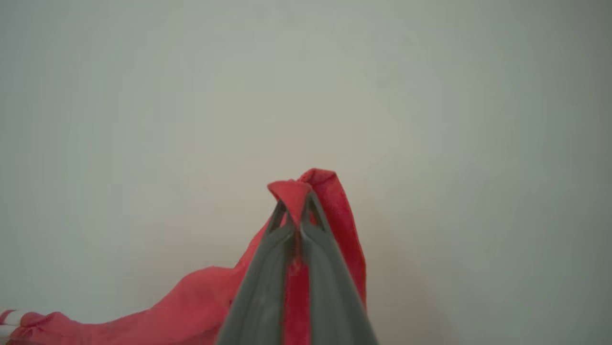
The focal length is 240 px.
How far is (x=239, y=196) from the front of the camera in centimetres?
28.5

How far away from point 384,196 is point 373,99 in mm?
100

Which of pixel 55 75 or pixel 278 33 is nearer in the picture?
pixel 278 33

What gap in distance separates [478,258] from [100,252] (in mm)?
589

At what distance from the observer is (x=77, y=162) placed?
0.407m

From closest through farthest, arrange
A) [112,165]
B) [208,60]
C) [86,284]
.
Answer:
[208,60] → [112,165] → [86,284]

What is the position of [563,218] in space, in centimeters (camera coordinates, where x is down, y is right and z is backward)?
(2.8, 25.7, -21.9)

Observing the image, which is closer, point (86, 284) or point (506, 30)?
point (506, 30)

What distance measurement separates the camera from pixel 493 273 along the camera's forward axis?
0.249 meters

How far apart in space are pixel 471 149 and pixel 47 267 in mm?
753

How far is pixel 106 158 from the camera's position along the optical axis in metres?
0.394

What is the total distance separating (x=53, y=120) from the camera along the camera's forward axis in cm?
41.9

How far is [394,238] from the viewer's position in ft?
0.854

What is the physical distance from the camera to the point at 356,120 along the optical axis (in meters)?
0.235

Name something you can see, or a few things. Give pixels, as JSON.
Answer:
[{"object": "garment", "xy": [191, 302]}]

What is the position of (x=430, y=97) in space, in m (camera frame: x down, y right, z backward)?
(-0.087, 0.117, -0.216)

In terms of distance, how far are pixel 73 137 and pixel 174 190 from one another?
0.894 feet

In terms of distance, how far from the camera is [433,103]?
217 mm
